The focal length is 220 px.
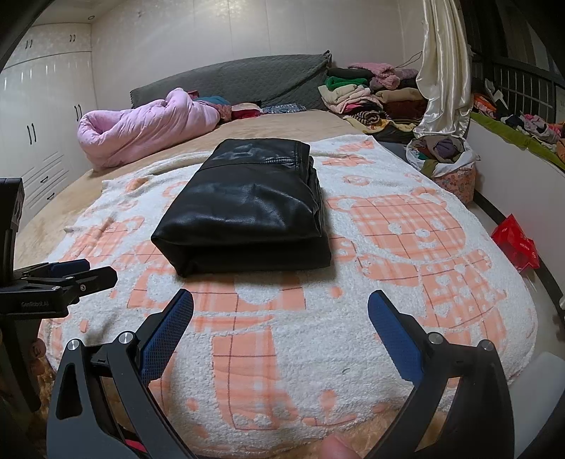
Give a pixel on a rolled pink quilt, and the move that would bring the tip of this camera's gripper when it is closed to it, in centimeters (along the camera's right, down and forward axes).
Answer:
(141, 130), offset (-75.6, -58.2, 76.2)

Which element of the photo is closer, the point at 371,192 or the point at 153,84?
the point at 371,192

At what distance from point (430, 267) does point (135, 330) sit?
0.392m

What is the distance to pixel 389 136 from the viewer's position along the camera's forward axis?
4.627 ft

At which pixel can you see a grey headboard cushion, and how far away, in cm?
(241, 83), 173.2 cm

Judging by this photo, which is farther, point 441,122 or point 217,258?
point 441,122

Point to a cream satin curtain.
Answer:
(445, 70)

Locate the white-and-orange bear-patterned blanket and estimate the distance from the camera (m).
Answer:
(405, 282), 0.232 m

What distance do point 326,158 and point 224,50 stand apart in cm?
214.8

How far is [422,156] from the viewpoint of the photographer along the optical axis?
1.203 m

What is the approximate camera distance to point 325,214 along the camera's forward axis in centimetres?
35.2

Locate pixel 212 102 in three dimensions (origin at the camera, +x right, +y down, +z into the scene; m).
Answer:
(-0.512, -0.964, 1.344)

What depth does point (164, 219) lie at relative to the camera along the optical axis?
249 millimetres

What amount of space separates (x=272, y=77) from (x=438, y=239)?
6.899ft

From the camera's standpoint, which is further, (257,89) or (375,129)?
(257,89)

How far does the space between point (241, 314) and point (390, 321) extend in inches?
7.04

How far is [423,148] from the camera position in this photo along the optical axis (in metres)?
1.202

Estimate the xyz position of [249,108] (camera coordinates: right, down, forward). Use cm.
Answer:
(-27.6, -105.8, 163.2)

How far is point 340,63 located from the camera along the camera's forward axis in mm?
1693

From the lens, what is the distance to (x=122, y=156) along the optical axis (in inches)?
36.66

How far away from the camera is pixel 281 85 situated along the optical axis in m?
1.737
